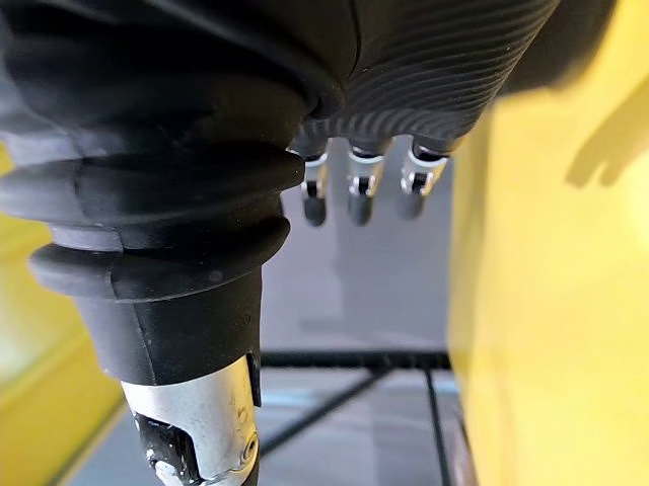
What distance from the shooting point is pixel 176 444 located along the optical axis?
7.8 cm

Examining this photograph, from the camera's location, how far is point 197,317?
76 mm

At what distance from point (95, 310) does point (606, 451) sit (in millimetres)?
238

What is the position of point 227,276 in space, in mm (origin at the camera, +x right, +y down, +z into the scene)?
(-21, 5, 72)

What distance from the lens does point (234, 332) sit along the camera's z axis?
0.277ft

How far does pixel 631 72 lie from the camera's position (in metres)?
0.123

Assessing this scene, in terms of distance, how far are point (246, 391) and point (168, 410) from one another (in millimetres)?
20

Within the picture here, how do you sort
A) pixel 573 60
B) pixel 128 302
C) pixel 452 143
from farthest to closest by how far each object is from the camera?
pixel 573 60 → pixel 452 143 → pixel 128 302

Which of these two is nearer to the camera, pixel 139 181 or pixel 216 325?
pixel 139 181

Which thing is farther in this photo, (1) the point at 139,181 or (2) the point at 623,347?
(2) the point at 623,347

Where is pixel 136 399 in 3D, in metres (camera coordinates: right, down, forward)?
(-0.047, 0.038, 0.081)

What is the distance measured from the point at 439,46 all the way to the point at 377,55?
0.014 meters

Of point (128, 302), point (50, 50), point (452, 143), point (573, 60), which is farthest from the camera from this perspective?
point (573, 60)

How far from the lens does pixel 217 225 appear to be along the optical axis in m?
0.069

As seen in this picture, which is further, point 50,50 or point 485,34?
point 485,34

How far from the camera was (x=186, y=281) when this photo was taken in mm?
66

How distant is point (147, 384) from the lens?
0.245 ft

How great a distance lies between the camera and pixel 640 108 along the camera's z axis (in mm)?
121

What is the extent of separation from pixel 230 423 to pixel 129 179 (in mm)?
66

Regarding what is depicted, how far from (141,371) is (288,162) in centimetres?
6.1

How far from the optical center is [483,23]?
6.7 cm

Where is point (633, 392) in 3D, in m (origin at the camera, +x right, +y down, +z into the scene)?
(0.145, 0.063, 0.137)

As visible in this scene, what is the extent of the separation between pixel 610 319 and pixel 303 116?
0.176 metres
